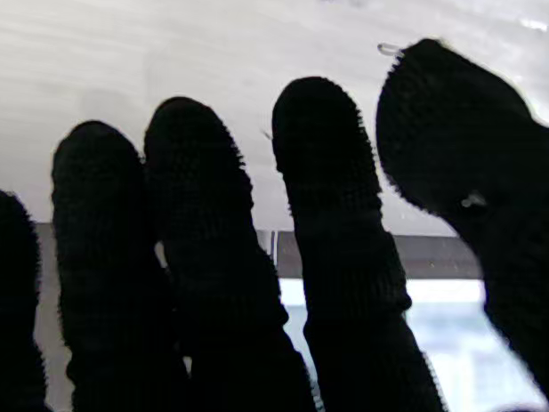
the spot at pixel [511, 71] z-depth ... 6 inches
real distance the spot at pixel [25, 189] to the spot at pixel [511, 71] ... 10 inches
estimated 3D distance, the spot at pixel [326, 190] to the spot at pixel [201, 36] ... 2 inches
distance from camera to the spot at pixel [152, 86] ... 6 inches
dist the spot at pixel [152, 86] to the spot at pixel [198, 202] ... 3 inches
closest to lens, the spot at pixel [25, 189] or the spot at pixel [326, 190] ... the spot at pixel [326, 190]
the spot at pixel [366, 100] distance from viewpoint ... 7 inches
